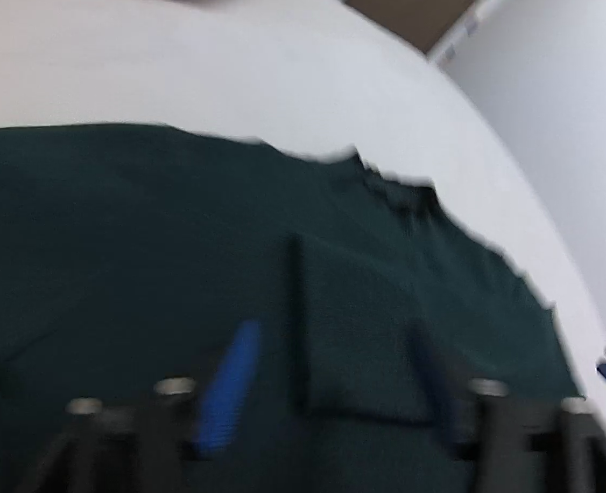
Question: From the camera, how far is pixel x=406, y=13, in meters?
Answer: Depth: 2.137 m.

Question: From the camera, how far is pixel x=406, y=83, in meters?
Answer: Depth: 0.679 m.

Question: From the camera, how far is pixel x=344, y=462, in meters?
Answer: Depth: 0.133 m.

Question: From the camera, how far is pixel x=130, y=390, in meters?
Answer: Depth: 0.101 m.

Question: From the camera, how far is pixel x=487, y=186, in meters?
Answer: Depth: 0.538 m.

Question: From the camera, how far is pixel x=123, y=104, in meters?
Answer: Depth: 0.200 m.

